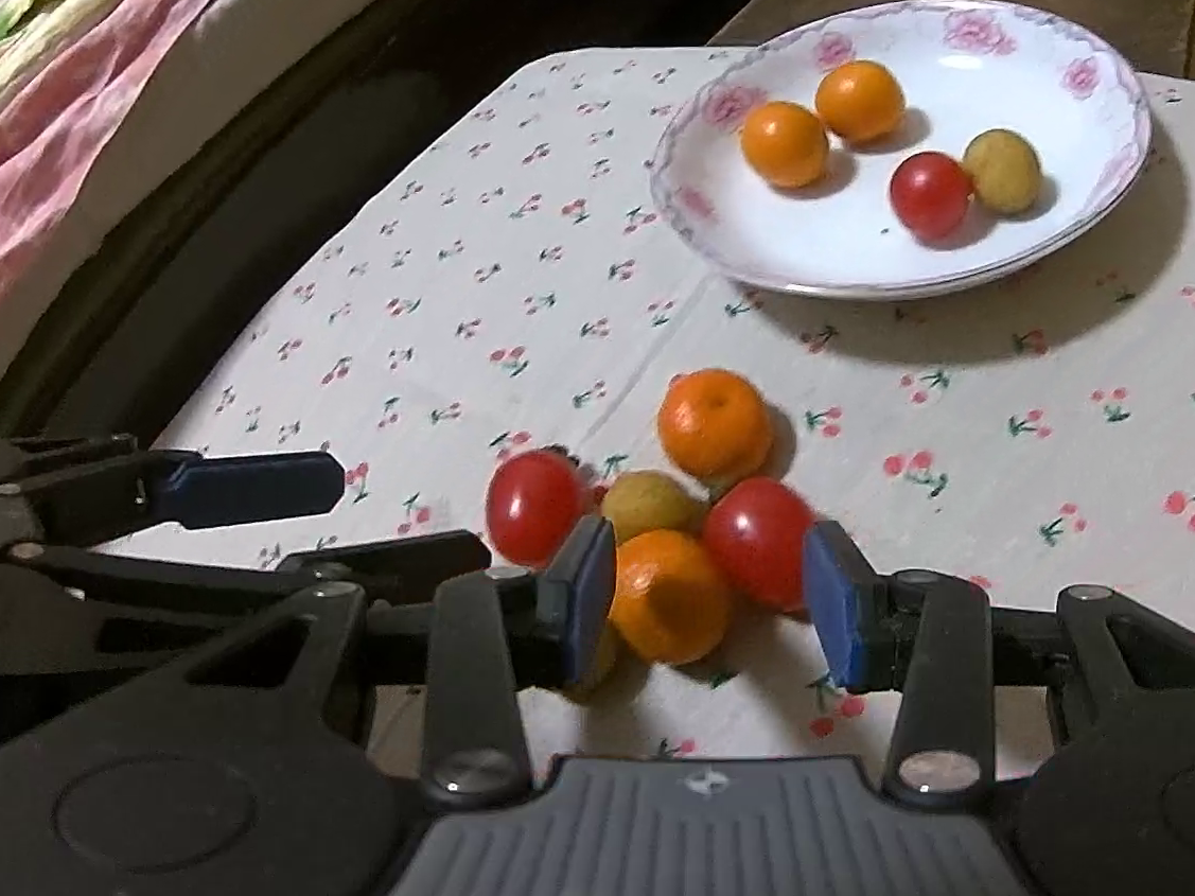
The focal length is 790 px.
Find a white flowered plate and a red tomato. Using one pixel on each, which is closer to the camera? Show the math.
White flowered plate: pixel (972, 65), depth ≈ 31.4 cm
Red tomato: pixel (754, 533), depth ≈ 19.2 cm
Comparison: 19.2 < 31.4
Answer: red tomato
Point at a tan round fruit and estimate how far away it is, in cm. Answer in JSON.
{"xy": [1002, 160], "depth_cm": 24.5}
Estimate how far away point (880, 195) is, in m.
0.287
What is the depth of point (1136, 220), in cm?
24.6
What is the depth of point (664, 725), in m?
0.189
